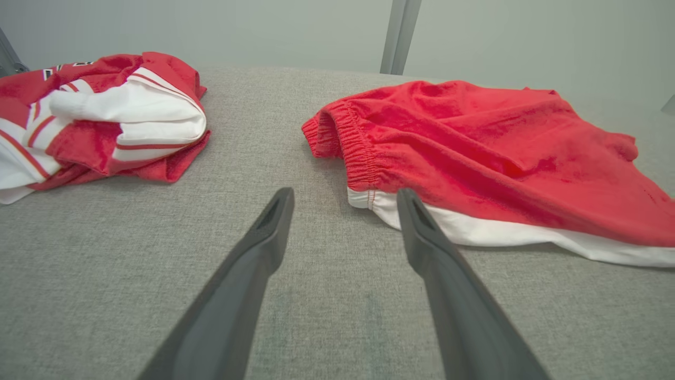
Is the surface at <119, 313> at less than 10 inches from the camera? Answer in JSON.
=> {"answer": true}
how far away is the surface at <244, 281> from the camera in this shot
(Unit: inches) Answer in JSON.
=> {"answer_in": 3}
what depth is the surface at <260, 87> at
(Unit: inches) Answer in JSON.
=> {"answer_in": 12}
